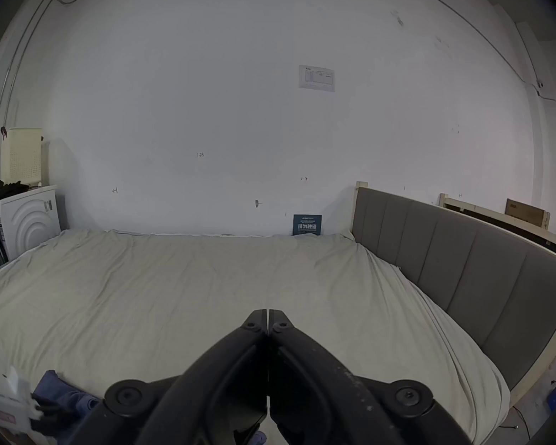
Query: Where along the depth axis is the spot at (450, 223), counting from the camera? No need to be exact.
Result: 0.45 m
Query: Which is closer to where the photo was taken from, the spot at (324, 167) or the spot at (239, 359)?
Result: the spot at (239, 359)
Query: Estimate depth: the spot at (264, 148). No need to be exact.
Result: 1.10 m
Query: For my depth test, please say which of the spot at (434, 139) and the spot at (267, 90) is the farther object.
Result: the spot at (434, 139)
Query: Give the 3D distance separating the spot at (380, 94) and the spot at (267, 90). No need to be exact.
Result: 0.75 m
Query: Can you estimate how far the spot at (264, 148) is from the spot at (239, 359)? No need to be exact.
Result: 1.14 m
